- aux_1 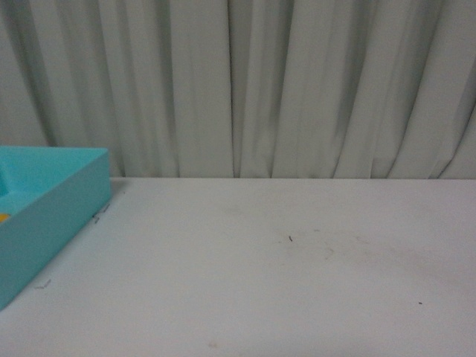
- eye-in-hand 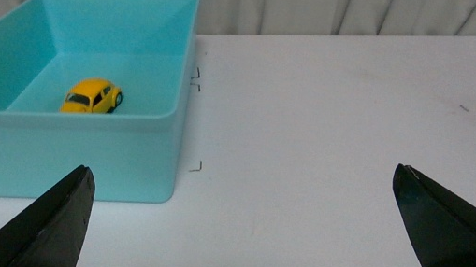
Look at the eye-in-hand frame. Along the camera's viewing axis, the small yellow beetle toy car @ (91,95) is 41 cm out.
